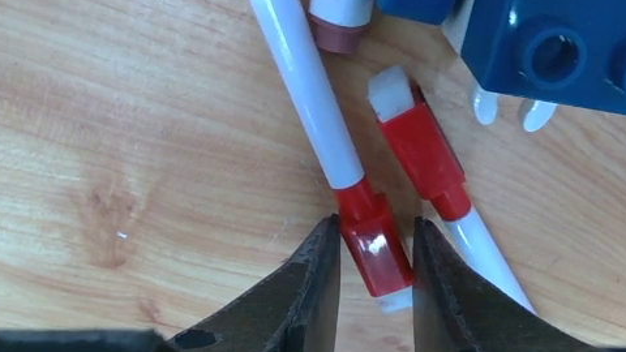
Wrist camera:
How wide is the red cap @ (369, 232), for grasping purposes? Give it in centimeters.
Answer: I'd put it at 1.2 cm.
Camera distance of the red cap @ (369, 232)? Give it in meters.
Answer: 0.140 m or so.
